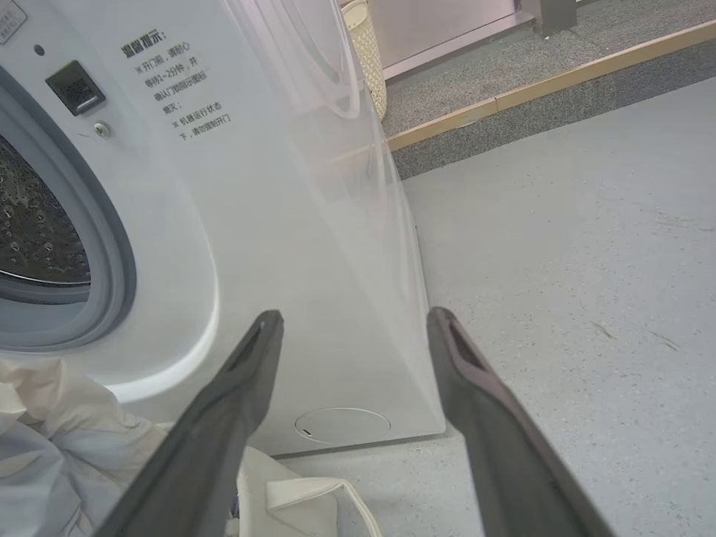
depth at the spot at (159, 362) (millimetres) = 368
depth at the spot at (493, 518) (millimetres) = 66
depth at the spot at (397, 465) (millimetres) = 452
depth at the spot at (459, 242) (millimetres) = 671
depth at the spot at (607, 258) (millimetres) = 538
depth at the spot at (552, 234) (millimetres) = 605
